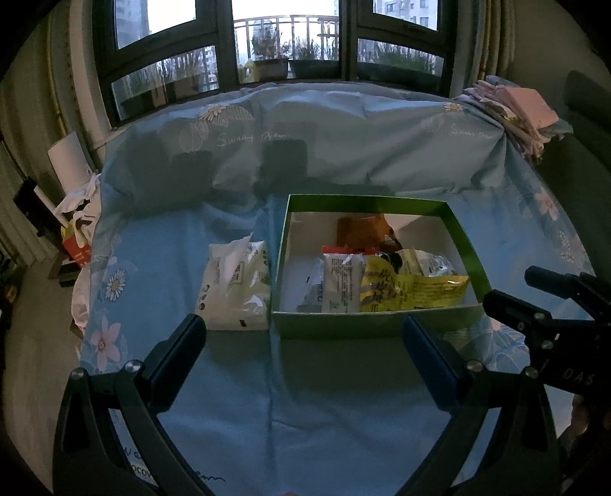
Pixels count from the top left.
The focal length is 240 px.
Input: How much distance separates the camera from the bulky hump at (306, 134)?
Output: about 45.1 cm
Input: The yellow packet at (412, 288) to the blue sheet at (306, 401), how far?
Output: about 17.3 cm
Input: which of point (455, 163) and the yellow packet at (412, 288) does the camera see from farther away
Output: point (455, 163)
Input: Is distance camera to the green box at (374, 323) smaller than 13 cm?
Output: no
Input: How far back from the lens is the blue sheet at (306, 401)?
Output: about 21.5 cm
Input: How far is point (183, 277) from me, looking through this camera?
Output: about 32.7 cm
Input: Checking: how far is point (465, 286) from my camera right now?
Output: about 24.8 cm
